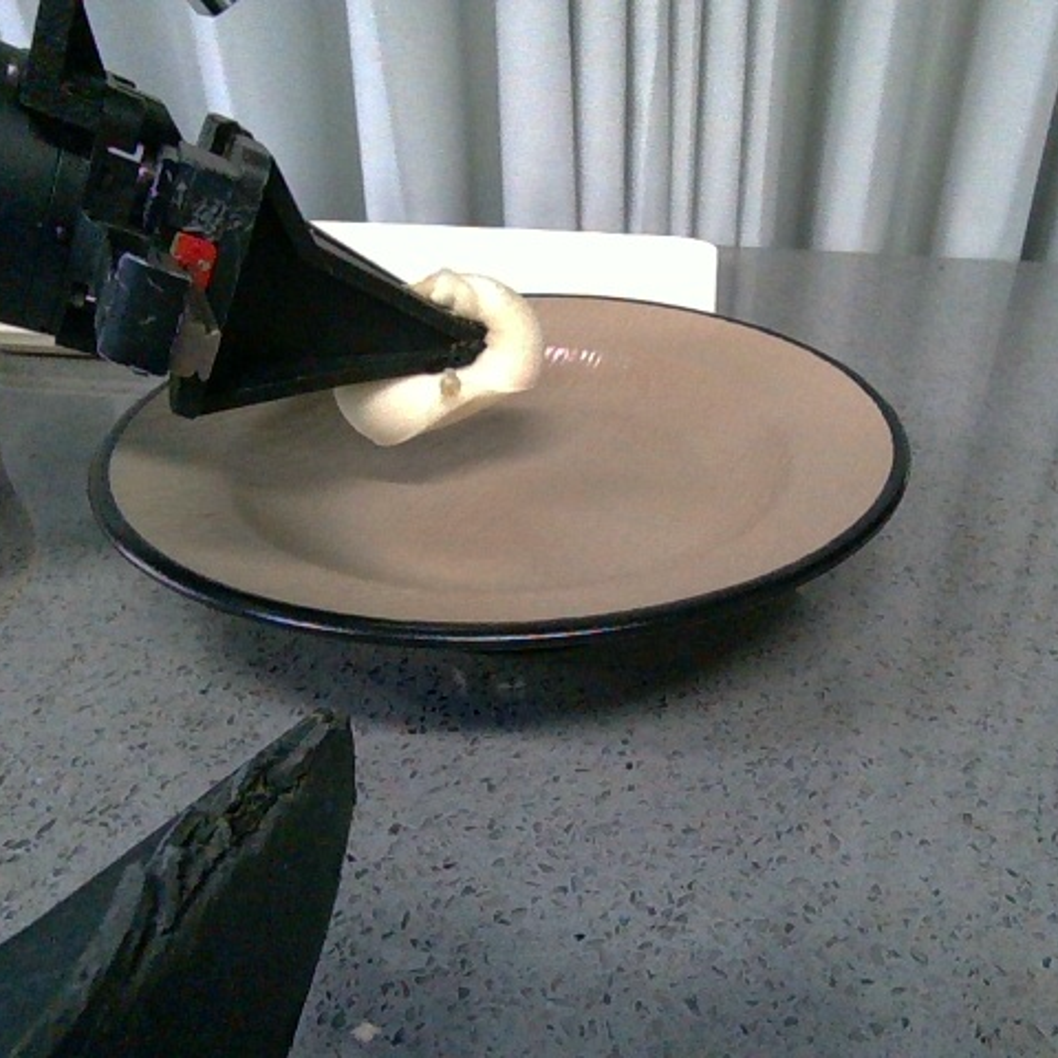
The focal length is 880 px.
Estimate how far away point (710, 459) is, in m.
0.289
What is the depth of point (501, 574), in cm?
24.4
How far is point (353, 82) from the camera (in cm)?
65.6
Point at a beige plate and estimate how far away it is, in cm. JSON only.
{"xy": [691, 463], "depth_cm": 29.2}
